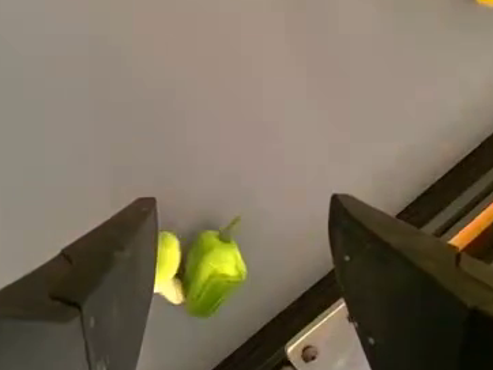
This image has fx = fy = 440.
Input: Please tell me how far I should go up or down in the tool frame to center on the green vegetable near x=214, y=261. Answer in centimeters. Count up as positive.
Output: -5.7
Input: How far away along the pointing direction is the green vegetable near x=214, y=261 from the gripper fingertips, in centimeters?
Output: 6.5
